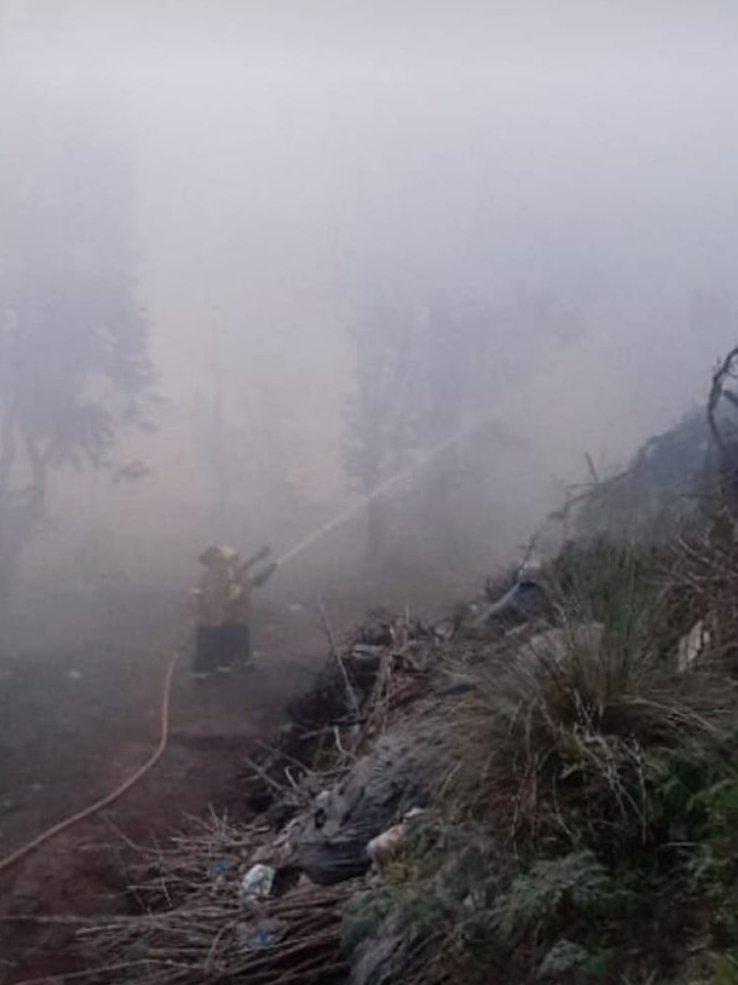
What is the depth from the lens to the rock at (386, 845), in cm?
553.9
